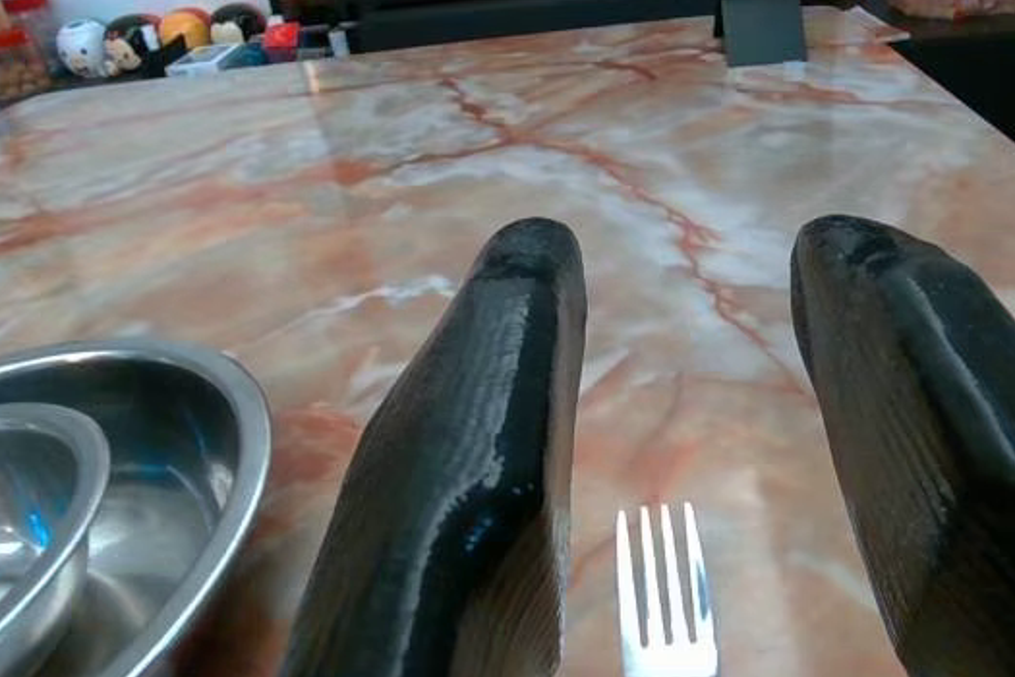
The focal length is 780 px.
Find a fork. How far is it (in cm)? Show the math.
Location: (667, 672)
Opposite edges: (618, 617), (711, 610)
Size in pixels = √((711 - 618)² + (617 - 610)²) = 93 px
Real size ≈ 2.2 cm
Depth = focal length · real size / size in pixels = 780 · 2.2 / 93 = 18.5 cm
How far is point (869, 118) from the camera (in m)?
0.496
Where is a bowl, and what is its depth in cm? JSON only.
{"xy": [41, 453], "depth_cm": 20.6}
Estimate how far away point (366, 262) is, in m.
0.382
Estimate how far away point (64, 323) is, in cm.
36.4
